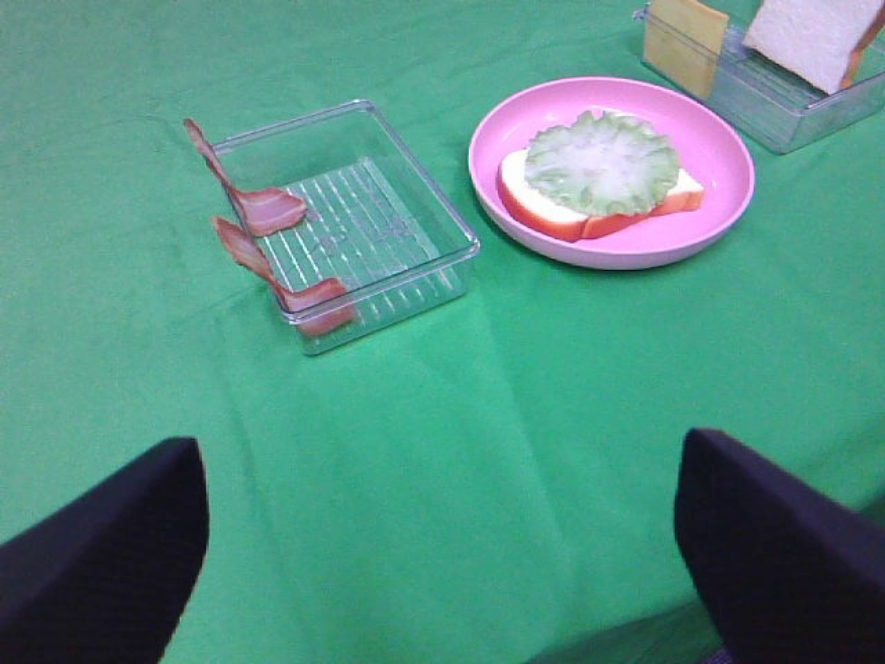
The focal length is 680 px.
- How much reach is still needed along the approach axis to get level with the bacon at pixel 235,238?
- Approx. 28.5 cm
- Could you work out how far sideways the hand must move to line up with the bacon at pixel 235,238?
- 11.4 cm left
